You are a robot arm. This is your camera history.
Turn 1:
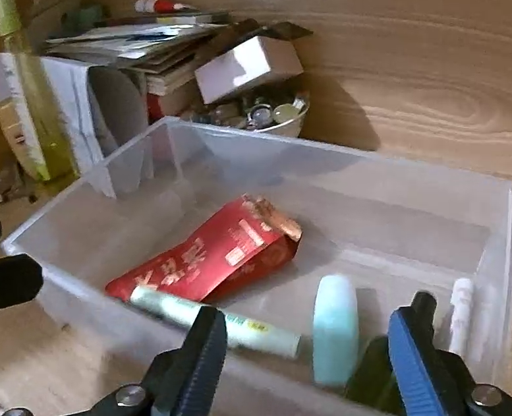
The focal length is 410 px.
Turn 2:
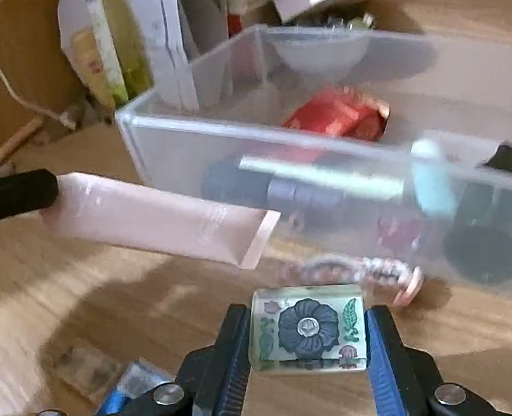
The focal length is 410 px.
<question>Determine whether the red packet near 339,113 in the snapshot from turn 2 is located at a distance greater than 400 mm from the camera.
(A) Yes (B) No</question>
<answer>B</answer>
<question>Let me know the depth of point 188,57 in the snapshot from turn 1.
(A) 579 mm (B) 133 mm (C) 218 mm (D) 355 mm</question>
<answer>D</answer>
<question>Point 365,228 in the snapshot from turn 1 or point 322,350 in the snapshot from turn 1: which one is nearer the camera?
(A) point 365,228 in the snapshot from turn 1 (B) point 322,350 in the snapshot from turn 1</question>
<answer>B</answer>
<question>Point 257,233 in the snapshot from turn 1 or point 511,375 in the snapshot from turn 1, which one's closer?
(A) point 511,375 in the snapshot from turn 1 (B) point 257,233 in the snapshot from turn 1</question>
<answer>A</answer>
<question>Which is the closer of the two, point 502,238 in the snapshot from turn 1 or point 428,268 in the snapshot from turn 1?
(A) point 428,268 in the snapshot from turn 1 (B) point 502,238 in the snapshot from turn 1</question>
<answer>B</answer>
